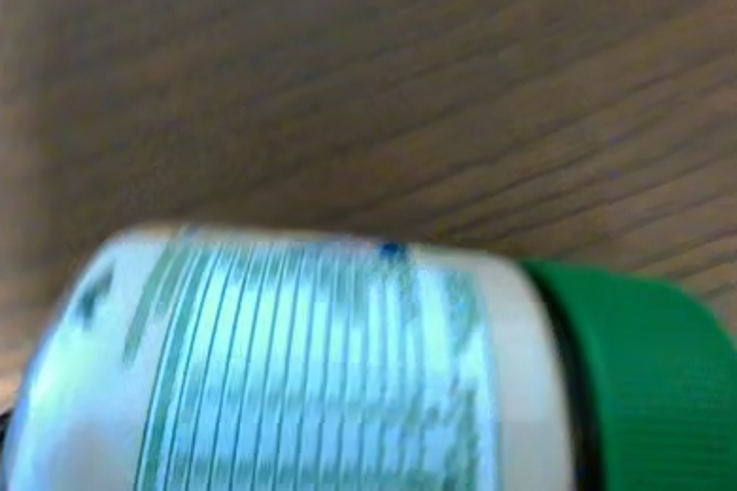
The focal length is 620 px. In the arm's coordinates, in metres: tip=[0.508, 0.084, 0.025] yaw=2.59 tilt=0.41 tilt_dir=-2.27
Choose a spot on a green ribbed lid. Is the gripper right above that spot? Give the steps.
Green ribbed lid: at (696, 461)
Where the gripper would land: (359, 441)
Gap right in the image ≈ 0.036 m
Gap up in the image ≈ 0.009 m, ignoring height (the point only appears below the landing spot because of the viewpoint)
Image right, in the arm's axes = (cos(yaw), sin(yaw)) = (cos(2.59), sin(2.59)) = (-0.852, 0.524)
Image up, in the arm's axes = (-sin(yaw), cos(yaw)) = (-0.524, -0.852)
Move = gap right × image right + gap up × image up = 0.036 × (-0.852, 0.524) + 0.009 × (-0.524, -0.852) = (-0.035, 0.011) m
Goal = tip + move = (0.508, 0.084) + (-0.035, 0.011) = (0.473, 0.095) m
Distance to move = √((-0.035)² + 0.011²) = 0.037 m
Lined up (within 0.02 m)? 0.037 ≥ 0.02, so no
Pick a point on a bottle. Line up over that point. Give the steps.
Bottle: at (305, 395)
Where the gripper would land: (359, 441)
Gap right in the image ≈ -0.008 m
Gap up in the image ≈ 0.016 m
Image right, in the arm's axes = (cos(yaw), sin(yaw)) = (cos(2.59), sin(2.59)) = (-0.852, 0.524)
Image up, in the arm's axes = (-sin(yaw), cos(yaw)) = (-0.524, -0.852)
Move = gap right × image right + gap up × image up = -0.008 × (-0.852, 0.524) + 0.016 × (-0.524, -0.852) = (-0.002, -0.018) m
Goal = tip + move = (0.508, 0.084) + (-0.002, -0.018) = (0.506, 0.066) m
Distance to move = √((-0.002)² + (-0.018)²) = 0.018 m
Lined up to begin with (within 0.02 m)? 0.018 < 0.02, so yes
